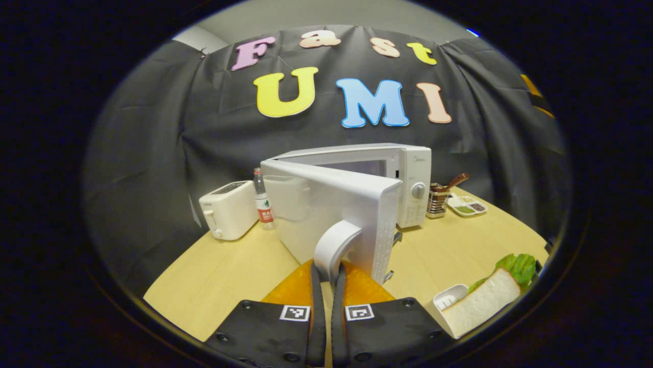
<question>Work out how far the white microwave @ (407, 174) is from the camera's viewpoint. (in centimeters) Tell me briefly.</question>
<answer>The range from the camera to the white microwave @ (407, 174) is 39.0 cm.</answer>
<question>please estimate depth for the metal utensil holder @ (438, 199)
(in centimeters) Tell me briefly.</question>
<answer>The distance from the camera to the metal utensil holder @ (438, 199) is 47.4 cm.</answer>
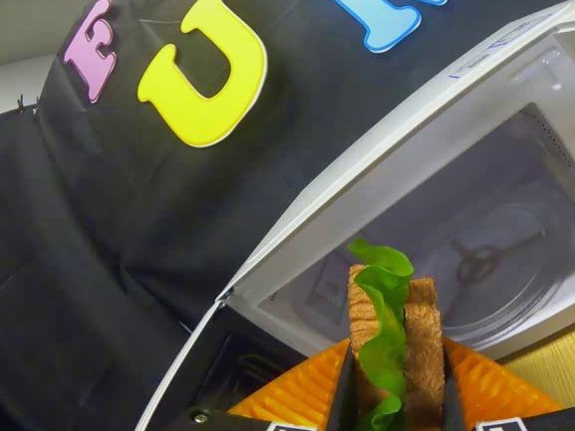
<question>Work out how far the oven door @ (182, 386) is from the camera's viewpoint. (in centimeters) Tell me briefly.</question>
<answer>The range from the camera to the oven door @ (182, 386) is 14.6 cm.</answer>
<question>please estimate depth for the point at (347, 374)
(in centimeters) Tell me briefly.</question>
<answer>The distance from the camera to the point at (347, 374) is 10.8 cm.</answer>
